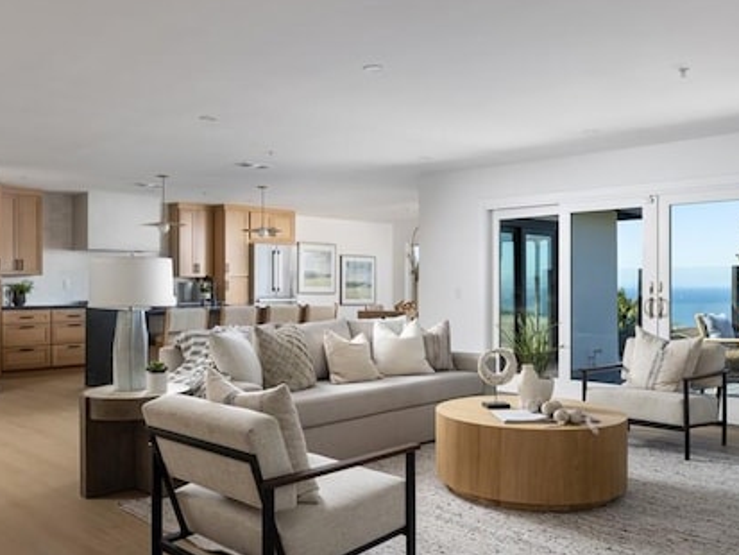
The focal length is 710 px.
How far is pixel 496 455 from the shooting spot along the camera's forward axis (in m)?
3.81

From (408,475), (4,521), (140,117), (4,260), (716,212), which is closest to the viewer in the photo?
(408,475)

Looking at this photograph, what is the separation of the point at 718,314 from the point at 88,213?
7.86 meters

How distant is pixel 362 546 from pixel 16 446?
11.4 feet

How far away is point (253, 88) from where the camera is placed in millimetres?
4526

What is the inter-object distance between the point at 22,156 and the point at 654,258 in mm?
6191

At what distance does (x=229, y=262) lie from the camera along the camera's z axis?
36.2 ft

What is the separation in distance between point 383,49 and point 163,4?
3.93 ft

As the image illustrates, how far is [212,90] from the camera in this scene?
4.56m

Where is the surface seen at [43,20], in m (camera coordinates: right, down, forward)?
(-1.56, -1.23, 3.31)

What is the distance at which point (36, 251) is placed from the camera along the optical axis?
9.27m

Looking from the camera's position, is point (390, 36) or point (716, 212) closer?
point (390, 36)

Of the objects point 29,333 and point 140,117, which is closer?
point 140,117

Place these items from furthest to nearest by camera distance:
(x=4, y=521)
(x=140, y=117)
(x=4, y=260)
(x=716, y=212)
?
(x=4, y=260), (x=716, y=212), (x=140, y=117), (x=4, y=521)

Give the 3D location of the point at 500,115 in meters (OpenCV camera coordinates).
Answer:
(0.97, -1.21, 5.36)

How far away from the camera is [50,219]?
9865mm

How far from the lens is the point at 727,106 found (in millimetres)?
5172

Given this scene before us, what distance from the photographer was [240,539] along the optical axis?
2.51 metres

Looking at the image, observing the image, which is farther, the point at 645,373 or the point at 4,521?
the point at 645,373

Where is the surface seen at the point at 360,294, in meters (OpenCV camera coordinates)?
(-0.19, 0.33, 13.77)

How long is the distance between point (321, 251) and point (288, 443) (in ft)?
34.2

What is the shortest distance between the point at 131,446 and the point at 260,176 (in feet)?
15.4

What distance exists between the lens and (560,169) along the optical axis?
7265 millimetres
